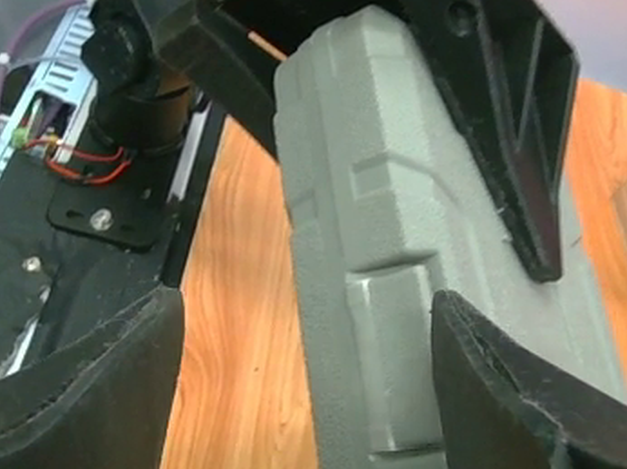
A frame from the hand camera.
The grey case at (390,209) lies to the gripper's right.
